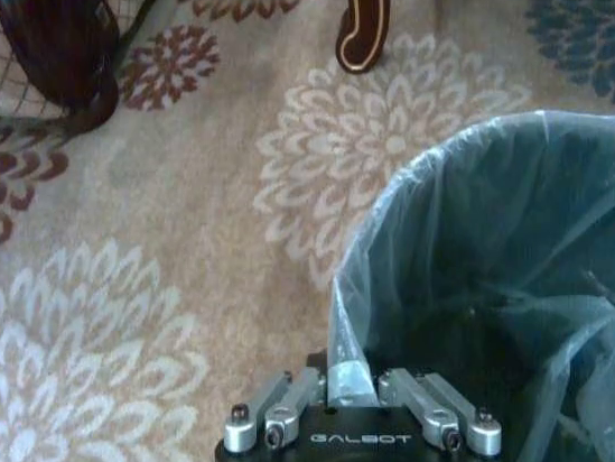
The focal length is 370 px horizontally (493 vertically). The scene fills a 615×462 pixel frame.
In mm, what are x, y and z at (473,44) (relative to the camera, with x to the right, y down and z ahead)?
(299, -252, 642)

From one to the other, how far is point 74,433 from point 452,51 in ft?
2.33

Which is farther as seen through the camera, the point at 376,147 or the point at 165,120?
the point at 165,120

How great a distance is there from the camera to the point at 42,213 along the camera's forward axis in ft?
2.06

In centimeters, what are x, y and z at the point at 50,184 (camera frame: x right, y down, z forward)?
(-44.1, -6.0, 65.7)

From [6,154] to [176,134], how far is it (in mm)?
355

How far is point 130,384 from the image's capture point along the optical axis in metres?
0.46

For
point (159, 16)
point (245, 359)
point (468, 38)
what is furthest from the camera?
point (159, 16)

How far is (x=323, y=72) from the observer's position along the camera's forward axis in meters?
0.68

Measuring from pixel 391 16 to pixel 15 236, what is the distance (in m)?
0.72

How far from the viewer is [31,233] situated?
1.999 feet

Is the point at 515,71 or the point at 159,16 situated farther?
the point at 159,16

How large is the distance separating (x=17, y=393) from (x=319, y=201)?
1.416 ft

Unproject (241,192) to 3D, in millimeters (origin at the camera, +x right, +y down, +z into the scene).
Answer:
(-101, -45, 573)

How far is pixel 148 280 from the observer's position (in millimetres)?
523

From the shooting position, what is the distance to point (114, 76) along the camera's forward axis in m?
0.75

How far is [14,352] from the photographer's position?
50.7cm

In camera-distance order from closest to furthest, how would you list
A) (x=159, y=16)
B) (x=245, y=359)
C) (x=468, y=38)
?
(x=245, y=359)
(x=468, y=38)
(x=159, y=16)

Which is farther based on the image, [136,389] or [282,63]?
[282,63]

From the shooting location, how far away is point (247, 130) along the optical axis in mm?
637

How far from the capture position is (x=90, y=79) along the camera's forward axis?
0.69 meters

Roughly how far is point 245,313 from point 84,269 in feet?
0.87

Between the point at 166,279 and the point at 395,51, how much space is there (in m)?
0.49
